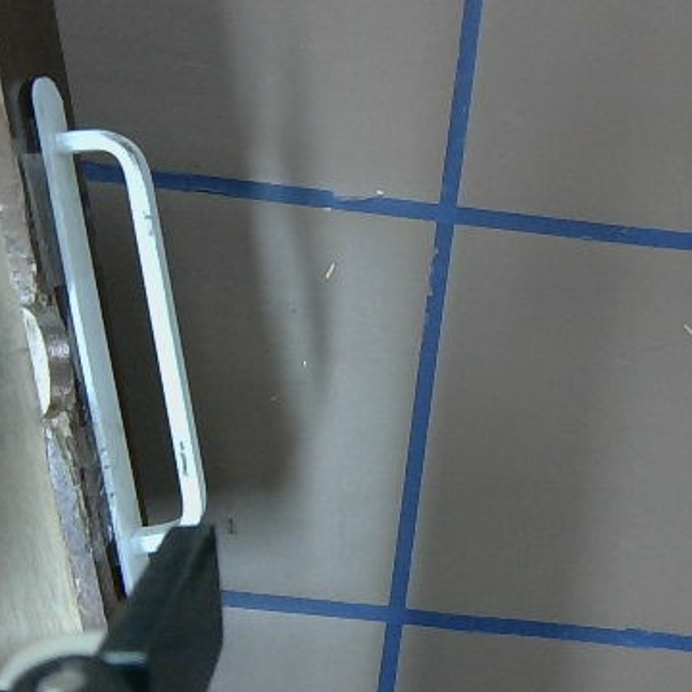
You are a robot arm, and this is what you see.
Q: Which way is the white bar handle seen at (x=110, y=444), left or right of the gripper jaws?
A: Left
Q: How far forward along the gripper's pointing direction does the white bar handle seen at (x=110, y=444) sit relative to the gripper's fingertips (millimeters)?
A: 177 millimeters
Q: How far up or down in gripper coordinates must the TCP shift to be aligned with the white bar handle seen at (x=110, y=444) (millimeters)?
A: 44 millimeters down
